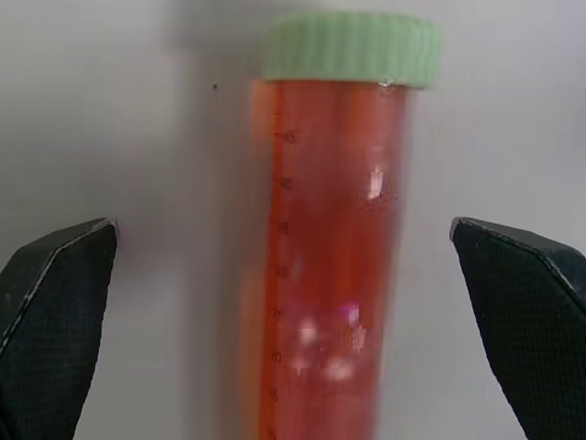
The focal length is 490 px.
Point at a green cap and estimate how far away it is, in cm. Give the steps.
Location: (310, 45)
Edges: (350, 80), (354, 13)
Apparent size = √((354 − 350)² + (80 − 13)²) = 67 px
True size ≈ 1.2 cm
Distance from the camera = focal length × true size ÷ apparent size = 490 × 1.2 ÷ 67 = 8.8 cm
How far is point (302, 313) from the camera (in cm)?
10.4
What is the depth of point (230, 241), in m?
0.117
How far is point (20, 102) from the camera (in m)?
0.099
